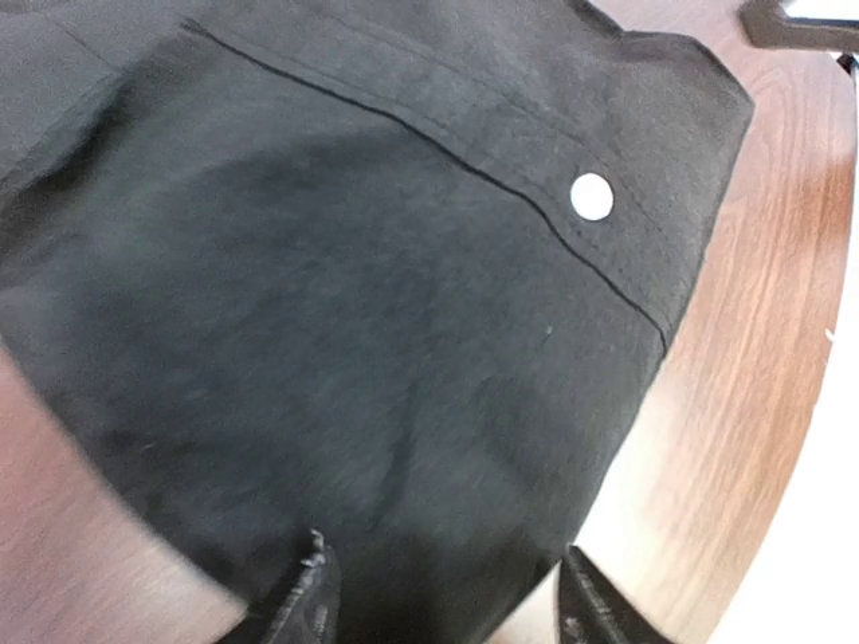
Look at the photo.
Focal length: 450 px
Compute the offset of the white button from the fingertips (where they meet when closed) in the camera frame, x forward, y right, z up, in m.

[0.055, 0.052, 0.102]

